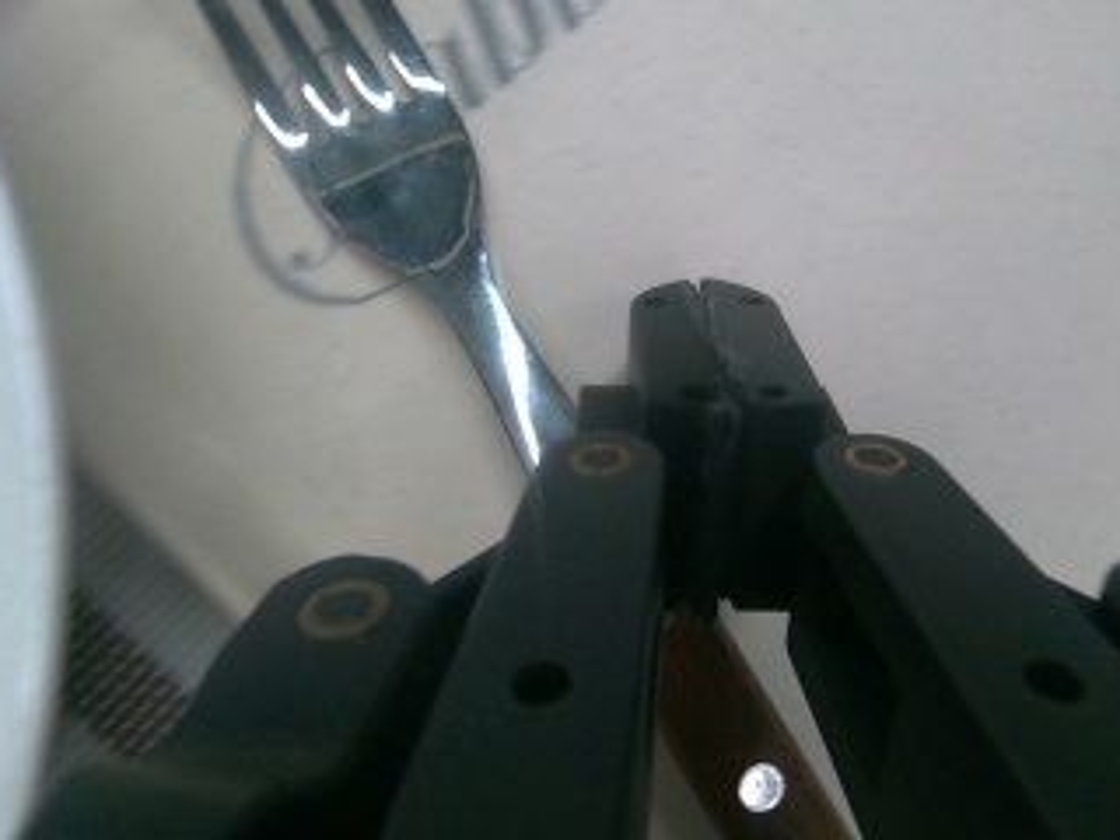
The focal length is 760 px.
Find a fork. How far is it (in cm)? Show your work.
Location: (369, 134)
Edge pixels: (354, 243), (478, 165)
Apparent size = √((478 - 354)² + (243 - 165)²) = 146 px
Physical size ≈ 2.1 cm
Distance = focal length · physical size / apparent size = 760 · 2.1 / 146 = 10.9 cm
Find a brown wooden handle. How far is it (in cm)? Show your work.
Location: (729, 733)
Edge pixels: (687, 772), (780, 716)
Apparent size = √((780 - 687)² + (772 - 716)²) = 109 px
Physical size ≈ 1.4 cm
Distance = focal length · physical size / apparent size = 760 · 1.4 / 109 = 9.8 cm
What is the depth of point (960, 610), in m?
0.061
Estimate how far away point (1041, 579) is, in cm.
6.4
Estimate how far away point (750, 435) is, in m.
0.083
